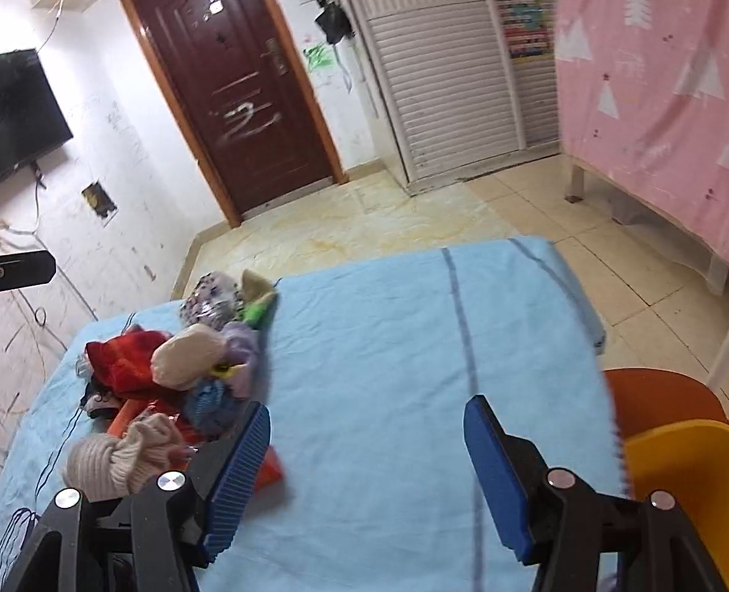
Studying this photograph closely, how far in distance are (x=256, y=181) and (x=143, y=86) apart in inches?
42.65

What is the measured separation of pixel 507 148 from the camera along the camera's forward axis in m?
2.001

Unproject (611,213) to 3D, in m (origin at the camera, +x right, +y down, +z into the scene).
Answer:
(1.135, -0.395, 1.430)

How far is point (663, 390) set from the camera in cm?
43.9

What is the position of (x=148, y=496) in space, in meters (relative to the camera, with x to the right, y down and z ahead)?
(-0.048, 0.043, 0.064)

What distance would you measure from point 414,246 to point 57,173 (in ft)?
5.535

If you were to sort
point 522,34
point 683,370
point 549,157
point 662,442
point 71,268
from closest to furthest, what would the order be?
point 662,442 < point 683,370 < point 71,268 < point 522,34 < point 549,157

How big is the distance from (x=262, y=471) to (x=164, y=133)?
257.7 centimetres

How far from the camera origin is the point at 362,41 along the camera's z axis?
1525mm

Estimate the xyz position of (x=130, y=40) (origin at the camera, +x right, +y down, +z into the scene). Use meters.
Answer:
(-1.481, -1.661, 1.629)

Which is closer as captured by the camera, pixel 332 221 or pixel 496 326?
pixel 496 326

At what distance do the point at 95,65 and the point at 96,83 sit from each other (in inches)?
6.40

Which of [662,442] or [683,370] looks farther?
[683,370]

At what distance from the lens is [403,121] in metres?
1.813

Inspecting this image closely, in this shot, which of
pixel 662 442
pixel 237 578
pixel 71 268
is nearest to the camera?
pixel 237 578

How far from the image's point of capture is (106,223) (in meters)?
1.505

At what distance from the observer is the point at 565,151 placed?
1.465 m

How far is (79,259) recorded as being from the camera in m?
1.237

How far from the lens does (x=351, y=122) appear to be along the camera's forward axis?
91.97 inches

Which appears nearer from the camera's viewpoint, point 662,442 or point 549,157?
point 662,442

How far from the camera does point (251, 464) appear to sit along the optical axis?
9.5 centimetres

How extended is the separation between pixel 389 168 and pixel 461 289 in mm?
2256

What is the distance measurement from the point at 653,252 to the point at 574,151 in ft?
1.846
